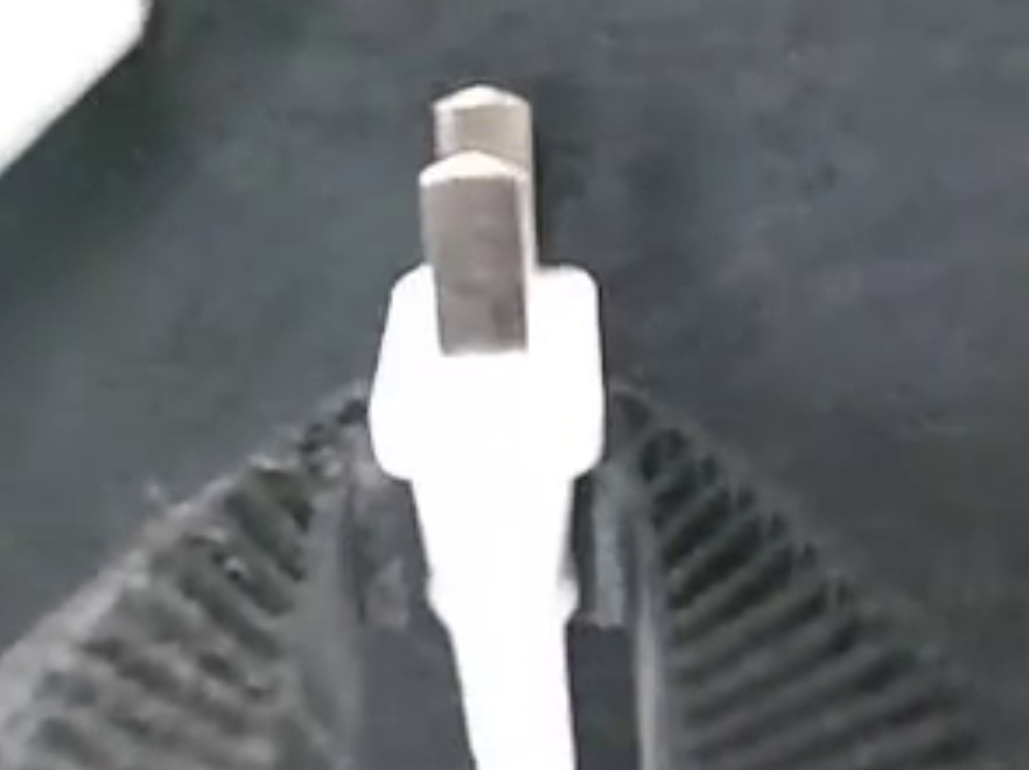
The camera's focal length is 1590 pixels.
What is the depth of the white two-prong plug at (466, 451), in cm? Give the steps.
Physical size ~ 1.6 cm
Opposite edges: (376, 451), (600, 451)
Size in pixels = 600 - 376 = 224 px
Distance from the camera = focal length * physical size / size in pixels = 1590 * 1.6 / 224 = 11.4 cm
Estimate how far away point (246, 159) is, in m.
0.116
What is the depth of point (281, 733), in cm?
9.0
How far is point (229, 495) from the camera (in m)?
0.110
